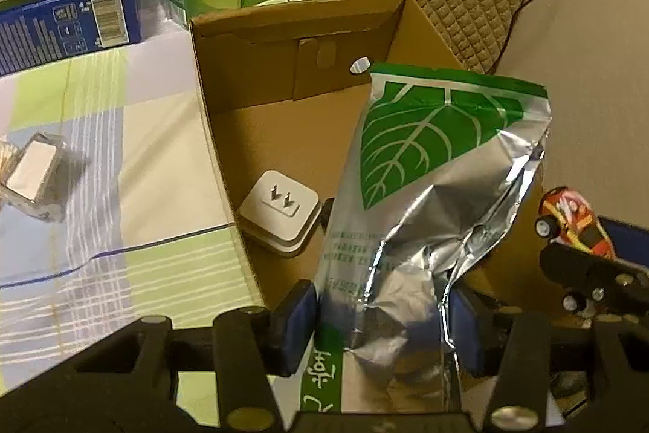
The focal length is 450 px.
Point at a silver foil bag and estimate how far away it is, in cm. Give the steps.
Pixel: (448, 149)
Opposite edges: (329, 222), (474, 263)
Span in pixels = √((474 - 329)² + (263 - 222)²) = 151 px
True span ≈ 5.0 cm
Distance = focal length × true span / span in pixels = 450 × 5.0 / 151 = 14.9 cm
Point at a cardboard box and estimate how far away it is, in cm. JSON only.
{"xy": [95, 17], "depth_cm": 41.4}
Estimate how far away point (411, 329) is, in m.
0.131
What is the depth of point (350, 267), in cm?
13.7
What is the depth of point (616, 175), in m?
0.798
